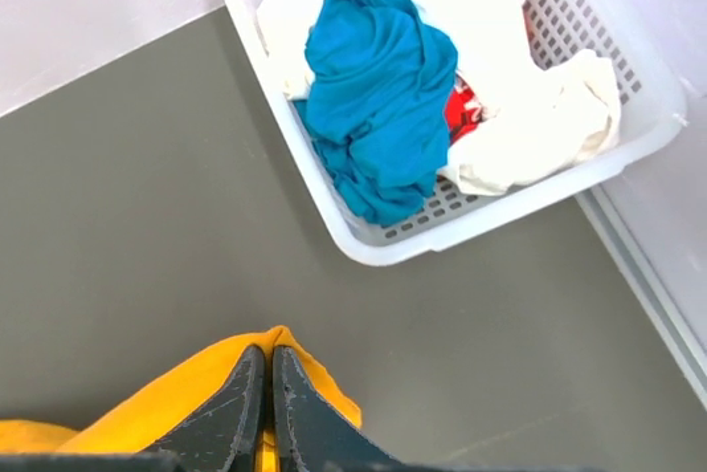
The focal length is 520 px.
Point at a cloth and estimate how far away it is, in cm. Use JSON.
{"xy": [372, 110], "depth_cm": 39.7}
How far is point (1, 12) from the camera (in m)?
0.491
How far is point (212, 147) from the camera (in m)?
0.539
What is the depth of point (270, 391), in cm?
11.3
